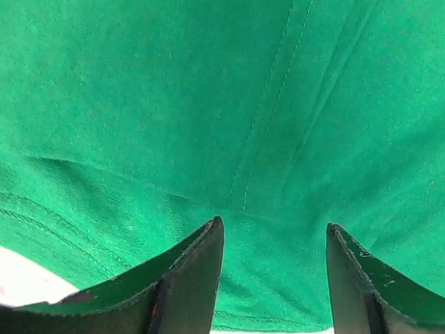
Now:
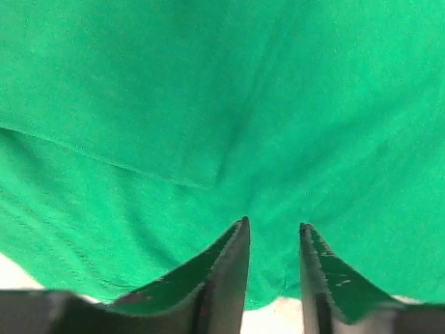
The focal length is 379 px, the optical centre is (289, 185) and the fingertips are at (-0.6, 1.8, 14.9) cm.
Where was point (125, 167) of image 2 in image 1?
[178, 194]
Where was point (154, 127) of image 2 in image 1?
[209, 152]
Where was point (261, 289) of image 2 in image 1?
[324, 312]
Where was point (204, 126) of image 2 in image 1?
[262, 146]
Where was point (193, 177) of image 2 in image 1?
[252, 200]
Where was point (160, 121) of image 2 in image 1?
[216, 144]
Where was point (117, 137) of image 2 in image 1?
[169, 164]
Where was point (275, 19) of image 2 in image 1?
[342, 24]
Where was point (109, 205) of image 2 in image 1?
[165, 230]
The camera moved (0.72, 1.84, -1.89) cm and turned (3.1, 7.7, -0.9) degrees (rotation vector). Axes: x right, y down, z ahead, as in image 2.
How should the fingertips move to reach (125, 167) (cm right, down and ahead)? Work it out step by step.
In image 1: (178, 194)
Lens distortion: small
Corrected for the turn = (178, 194) rotated by (-3.1, -7.7, 0.9) degrees = (119, 213)
Disparity in y = 213 - 167 = 46 px
Pixels from centre = 213 - 185 = 28 px
Depth = (focal length * move down - pixels from centre * move ahead) / disparity = (379 * 1.84 - 28 * (-1.89)) / 46 = (697.36 - (-52.92)) / 46 = 750.28 / 46 = 16.3 cm
Right of the camera = (x - centre x) * depth / focal length = (125 - 289) * 16.3 / 379 = -7.1 cm
Down from the camera = (y - centre y) * depth / focal length = (167 - 185) * 16.3 / 379 = -0.8 cm
Offset = (right, down, depth) - fingertips = (-7.1, -0.8, 16.3) - (-0.6, 1.8, 14.9) = (-6.5, -2.6, 1.4) cm
Between the fingers? no
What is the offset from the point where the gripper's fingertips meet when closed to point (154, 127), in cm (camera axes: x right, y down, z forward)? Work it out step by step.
In image 1: (209, 152)
Lens distortion: small
Corrected for the turn = (209, 152) rotated by (-3.1, -7.7, 0.9) degrees = (155, 170)
Disparity in y = 170 - 127 = 43 px
Pixels from centre = 170 - 185 = -15 px
Depth = (focal length * move down - pixels from centre * move ahead) / disparity = (379 * 1.84 - (-15) * (-1.89)) / 43 = (697.36 - 28.35) / 43 = 669.01 / 43 = 15.6 cm
Right of the camera = (x - centre x) * depth / focal length = (154 - 289) * 15.6 / 379 = -5.6 cm
Down from the camera = (y - centre y) * depth / focal length = (127 - 185) * 15.6 / 379 = -2.4 cm
Offset = (right, down, depth) - fingertips = (-5.6, -2.4, 15.6) - (-0.6, 1.8, 14.9) = (-5.0, -4.2, 0.7) cm
Between the fingers? no
